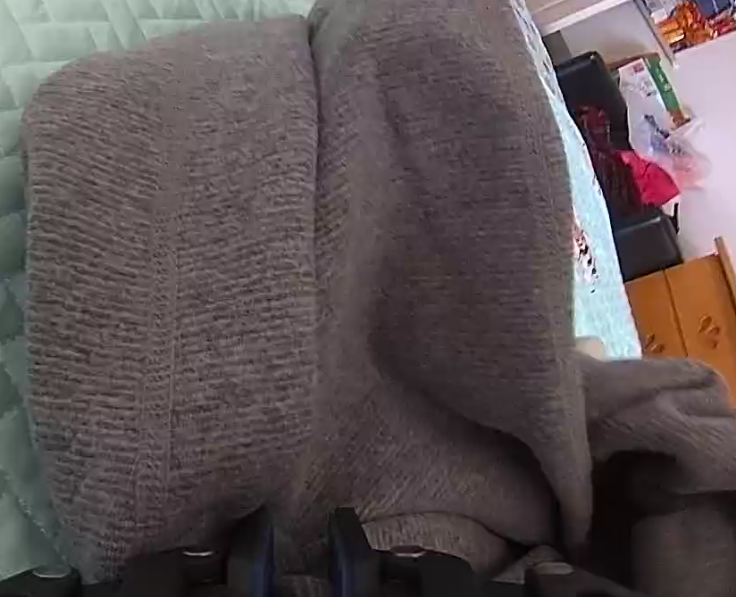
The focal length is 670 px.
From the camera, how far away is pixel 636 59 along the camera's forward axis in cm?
222.1

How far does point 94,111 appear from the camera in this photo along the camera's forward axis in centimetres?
12.7

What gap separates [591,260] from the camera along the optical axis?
2.694 feet

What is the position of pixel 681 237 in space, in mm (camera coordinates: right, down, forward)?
(1026, -214, 1998)

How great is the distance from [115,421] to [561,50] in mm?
2734

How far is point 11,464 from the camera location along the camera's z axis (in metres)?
0.13

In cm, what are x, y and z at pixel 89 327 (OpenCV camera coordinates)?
(-5.1, 0.5, 11.5)

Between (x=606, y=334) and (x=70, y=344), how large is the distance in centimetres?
72.3

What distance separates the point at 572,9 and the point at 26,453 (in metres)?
2.80

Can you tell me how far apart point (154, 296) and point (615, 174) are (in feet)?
6.14

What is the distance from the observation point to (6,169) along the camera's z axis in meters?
0.16

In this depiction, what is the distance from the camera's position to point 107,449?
0.11 metres

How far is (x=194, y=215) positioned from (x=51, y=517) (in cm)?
7.8

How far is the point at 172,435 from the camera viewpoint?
0.12m

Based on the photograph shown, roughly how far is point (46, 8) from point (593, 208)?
93.6 cm

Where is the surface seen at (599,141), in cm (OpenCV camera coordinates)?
(68.0, -46.4, 183.0)

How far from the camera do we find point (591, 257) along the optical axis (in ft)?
2.71

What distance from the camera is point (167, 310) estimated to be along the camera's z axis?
4.89 inches
